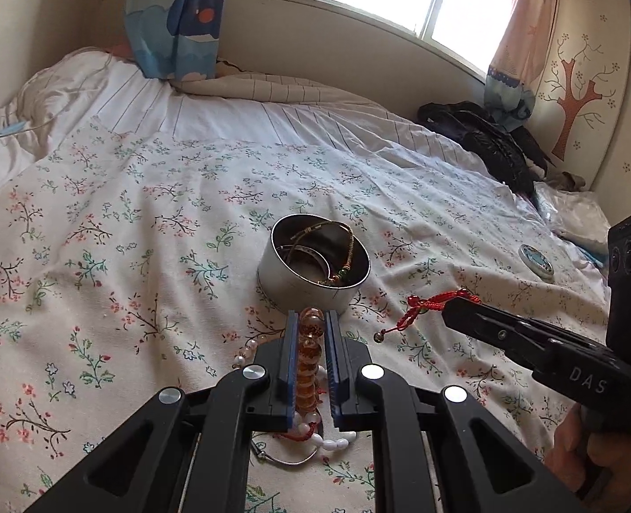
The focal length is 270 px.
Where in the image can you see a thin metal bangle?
(287, 461)

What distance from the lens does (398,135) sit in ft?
2.573

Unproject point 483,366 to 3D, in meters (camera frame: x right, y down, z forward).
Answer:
(0.170, 0.112, 0.223)

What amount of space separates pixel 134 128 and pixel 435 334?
64.2 centimetres

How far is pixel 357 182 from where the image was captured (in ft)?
1.567

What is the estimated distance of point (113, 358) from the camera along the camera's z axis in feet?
0.506

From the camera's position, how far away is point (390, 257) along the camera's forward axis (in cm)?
33.3

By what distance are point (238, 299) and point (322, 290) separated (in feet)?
0.242

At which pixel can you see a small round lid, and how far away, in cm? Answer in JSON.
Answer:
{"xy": [536, 261], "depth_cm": 43.4}

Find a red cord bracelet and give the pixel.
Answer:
(425, 308)

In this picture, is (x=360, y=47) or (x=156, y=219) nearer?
(x=156, y=219)

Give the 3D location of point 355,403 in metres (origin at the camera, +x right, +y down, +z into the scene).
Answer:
(0.012, 0.043, 0.071)

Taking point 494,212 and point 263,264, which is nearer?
point 263,264

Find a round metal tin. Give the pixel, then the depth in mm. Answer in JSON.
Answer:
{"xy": [310, 288], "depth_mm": 217}

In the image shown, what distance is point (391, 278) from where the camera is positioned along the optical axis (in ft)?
1.019

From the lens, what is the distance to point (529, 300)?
32.5 cm

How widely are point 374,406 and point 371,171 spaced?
0.514m

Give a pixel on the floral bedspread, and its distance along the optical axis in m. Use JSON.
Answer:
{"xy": [132, 236], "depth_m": 0.253}

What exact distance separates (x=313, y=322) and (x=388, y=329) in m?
0.157

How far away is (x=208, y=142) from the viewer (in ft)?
1.566

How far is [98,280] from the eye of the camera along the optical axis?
183 mm

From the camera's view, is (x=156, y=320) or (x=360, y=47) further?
(x=360, y=47)
